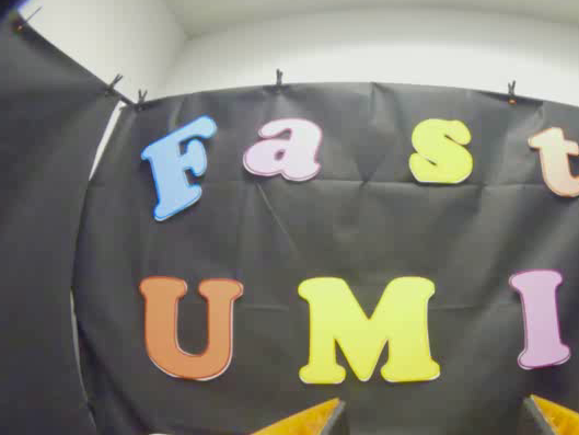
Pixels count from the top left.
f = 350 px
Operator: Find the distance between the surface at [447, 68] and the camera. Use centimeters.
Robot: 123.5
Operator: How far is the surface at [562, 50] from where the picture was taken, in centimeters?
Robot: 120.1
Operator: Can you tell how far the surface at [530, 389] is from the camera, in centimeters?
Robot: 62.5
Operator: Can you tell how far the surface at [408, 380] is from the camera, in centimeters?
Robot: 72.9
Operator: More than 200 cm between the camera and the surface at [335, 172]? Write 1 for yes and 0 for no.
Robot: 0
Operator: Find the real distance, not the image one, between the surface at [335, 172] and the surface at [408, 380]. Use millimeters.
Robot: 667
